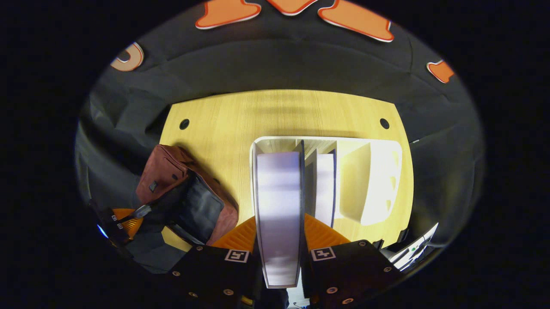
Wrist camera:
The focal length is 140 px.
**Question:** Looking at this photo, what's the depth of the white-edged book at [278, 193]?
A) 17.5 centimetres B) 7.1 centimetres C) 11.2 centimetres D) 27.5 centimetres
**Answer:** C) 11.2 centimetres

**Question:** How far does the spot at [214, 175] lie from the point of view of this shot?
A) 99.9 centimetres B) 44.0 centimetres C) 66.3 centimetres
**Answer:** B) 44.0 centimetres

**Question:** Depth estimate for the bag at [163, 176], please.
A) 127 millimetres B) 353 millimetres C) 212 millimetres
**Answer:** B) 353 millimetres

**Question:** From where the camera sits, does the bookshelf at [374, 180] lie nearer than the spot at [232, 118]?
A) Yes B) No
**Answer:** A) Yes

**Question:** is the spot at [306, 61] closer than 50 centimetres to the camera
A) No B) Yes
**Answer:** B) Yes

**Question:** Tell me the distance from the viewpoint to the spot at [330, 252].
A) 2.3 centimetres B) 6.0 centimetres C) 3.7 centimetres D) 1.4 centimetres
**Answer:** B) 6.0 centimetres

